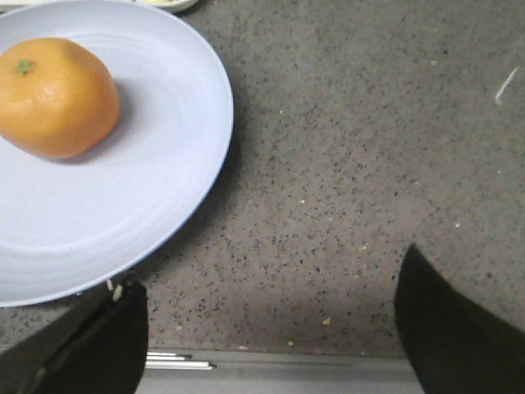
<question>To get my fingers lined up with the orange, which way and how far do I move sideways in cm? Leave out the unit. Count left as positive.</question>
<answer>11</answer>
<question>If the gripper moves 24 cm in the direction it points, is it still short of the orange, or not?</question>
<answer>No</answer>
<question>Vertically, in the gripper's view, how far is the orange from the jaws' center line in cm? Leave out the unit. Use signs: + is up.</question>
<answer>4</answer>
